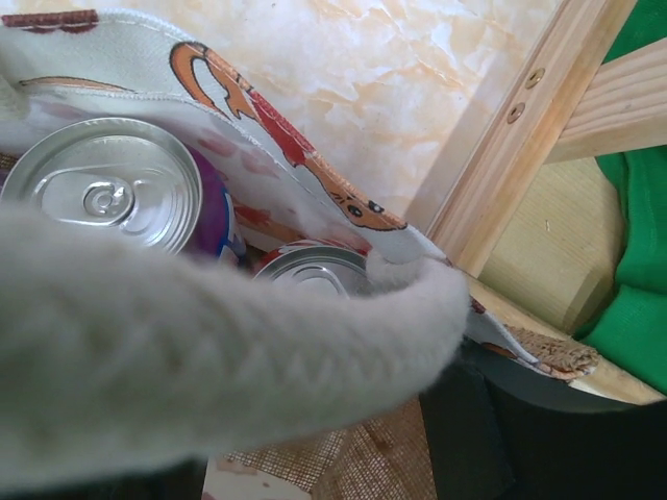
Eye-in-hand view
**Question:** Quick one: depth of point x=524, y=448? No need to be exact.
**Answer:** 6 centimetres

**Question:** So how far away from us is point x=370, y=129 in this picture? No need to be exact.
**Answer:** 24 centimetres

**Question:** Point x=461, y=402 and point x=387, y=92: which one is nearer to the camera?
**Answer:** point x=461, y=402

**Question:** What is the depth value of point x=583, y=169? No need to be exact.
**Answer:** 26 centimetres

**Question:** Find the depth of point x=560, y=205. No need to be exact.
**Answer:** 26 centimetres

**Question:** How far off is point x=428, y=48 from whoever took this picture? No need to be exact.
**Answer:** 24 centimetres

